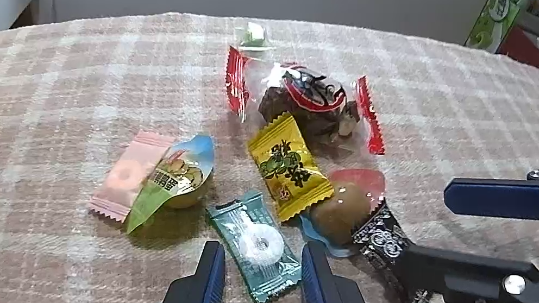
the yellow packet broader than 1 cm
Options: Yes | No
Yes
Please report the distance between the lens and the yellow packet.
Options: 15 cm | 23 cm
15 cm
